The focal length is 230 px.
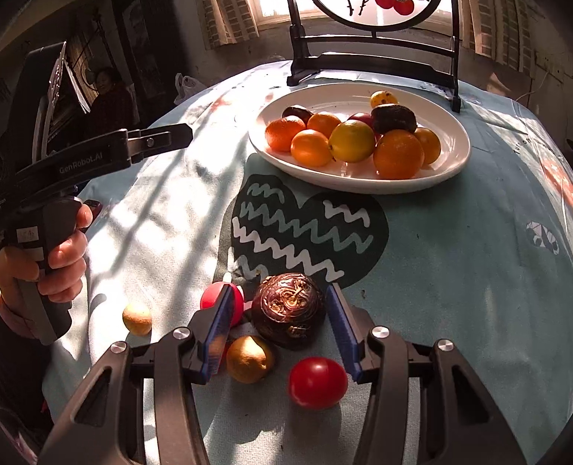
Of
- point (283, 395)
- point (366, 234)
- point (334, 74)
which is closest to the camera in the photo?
point (283, 395)

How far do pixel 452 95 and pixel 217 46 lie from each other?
107.5cm

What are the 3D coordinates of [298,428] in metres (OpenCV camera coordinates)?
(0.007, 0.111, 0.094)

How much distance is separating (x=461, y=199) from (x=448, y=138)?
9.3 cm

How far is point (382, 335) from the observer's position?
0.077 meters

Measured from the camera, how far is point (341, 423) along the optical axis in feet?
0.299

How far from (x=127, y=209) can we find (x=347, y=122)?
28.2cm

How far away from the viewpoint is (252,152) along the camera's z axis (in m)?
0.258

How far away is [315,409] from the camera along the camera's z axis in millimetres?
91

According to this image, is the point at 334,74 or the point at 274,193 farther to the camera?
the point at 334,74

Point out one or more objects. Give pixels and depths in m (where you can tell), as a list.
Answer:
- dark purple passion fruit [290,310]: 0.119 m
- red fruit [211,297]
- small yellow fruit [137,318]: 0.133 m
- person [107,86]
- golden fruit [248,359]: 0.105 m
- white plate [452,156]: 0.180 m

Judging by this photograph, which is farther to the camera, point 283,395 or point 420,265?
point 420,265

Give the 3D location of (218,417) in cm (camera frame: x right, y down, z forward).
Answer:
(-4.1, 11.3, 10.1)

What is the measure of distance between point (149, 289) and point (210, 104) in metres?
0.378

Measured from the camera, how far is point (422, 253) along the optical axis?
0.146 m

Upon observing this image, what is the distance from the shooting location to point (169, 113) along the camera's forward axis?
42.7 centimetres

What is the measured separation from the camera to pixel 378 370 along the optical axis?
2.55 inches

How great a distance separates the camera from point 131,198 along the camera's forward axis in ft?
0.861
